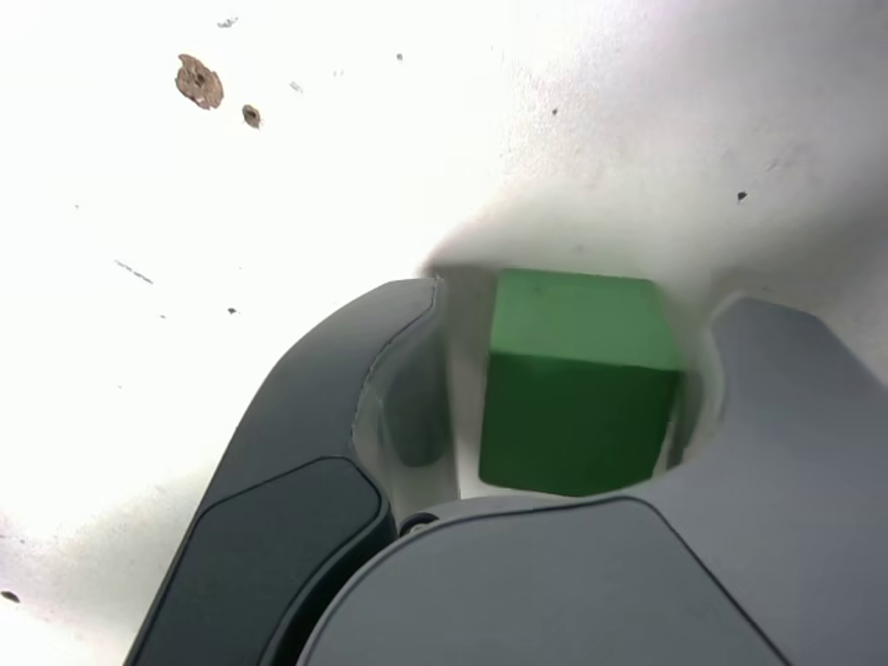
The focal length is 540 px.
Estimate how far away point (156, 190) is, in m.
0.150
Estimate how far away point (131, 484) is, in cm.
22.5
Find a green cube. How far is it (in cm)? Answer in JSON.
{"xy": [575, 376], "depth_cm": 11.3}
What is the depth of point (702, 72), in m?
0.114
